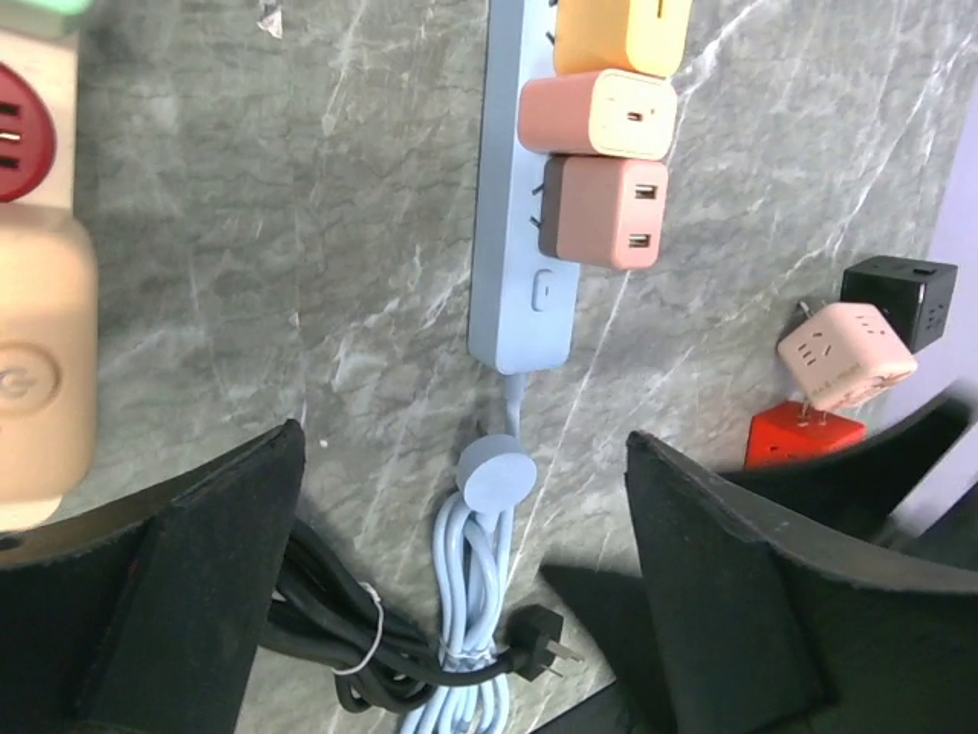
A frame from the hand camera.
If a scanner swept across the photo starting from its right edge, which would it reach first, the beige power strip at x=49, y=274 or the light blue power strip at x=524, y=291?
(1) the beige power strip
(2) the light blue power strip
2
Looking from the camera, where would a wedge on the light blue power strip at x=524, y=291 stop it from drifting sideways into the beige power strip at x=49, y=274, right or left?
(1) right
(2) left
2
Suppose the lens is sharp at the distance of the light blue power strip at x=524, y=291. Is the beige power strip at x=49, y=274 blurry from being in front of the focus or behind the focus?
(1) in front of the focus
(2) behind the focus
1
